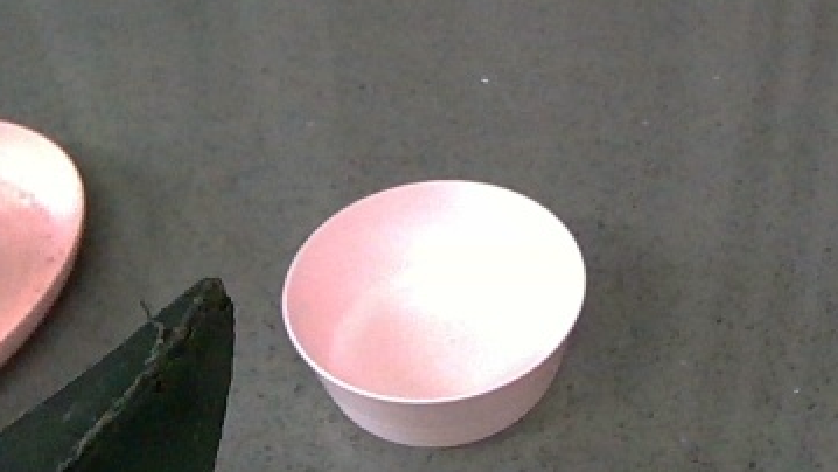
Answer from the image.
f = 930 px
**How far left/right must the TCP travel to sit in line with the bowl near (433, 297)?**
left 57 millimeters

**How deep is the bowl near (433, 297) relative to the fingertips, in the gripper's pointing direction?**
244 millimeters

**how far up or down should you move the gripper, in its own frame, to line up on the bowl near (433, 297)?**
down 220 millimeters

